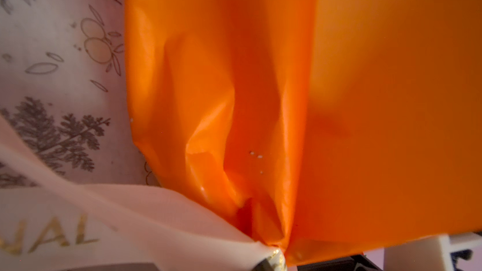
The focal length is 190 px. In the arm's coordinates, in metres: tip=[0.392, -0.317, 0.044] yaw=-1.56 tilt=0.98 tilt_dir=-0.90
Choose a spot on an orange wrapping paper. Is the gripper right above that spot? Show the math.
Orange wrapping paper: at (343, 75)
Going straight down, the gripper lands at: (220, 266)
Offset right in the image ≈ -0.012 m (as if seen from straight overhead; perspective puts the point's pixel right of the landing spot)
Offset up in the image ≈ 0.069 m
Image right, in the arm's axes = (cos(yaw), sin(yaw)) = (cos(-1.56), sin(-1.56)) = (0.011, -1.000)
Image up, in the arm's axes = (-sin(yaw), cos(yaw)) = (1.000, 0.011)
Move = offset right × image right + offset up × image up = -0.012 × (0.011, -1.000) + 0.069 × (1.000, 0.011) = (0.069, 0.013) m
Goal = tip + move = (0.392, -0.317) + (0.069, 0.013) = (0.461, -0.304) m
Distance to move = √(0.069² + 0.013²) = 0.070 m
Lined up (within 0.02 m)? 0.070 ≥ 0.02, so no
